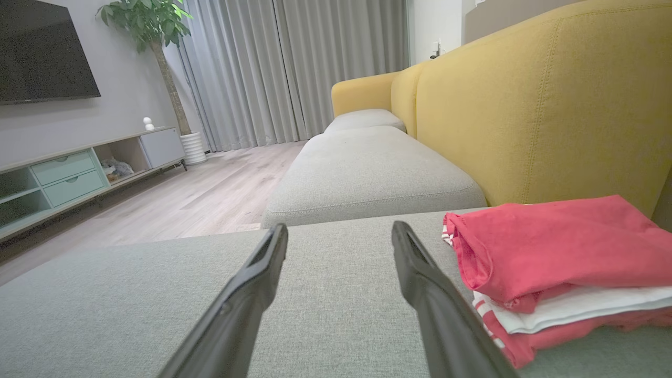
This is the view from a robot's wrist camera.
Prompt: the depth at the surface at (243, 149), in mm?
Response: 3697

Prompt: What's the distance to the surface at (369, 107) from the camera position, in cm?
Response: 265.0

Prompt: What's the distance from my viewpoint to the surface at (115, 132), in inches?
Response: 94.2

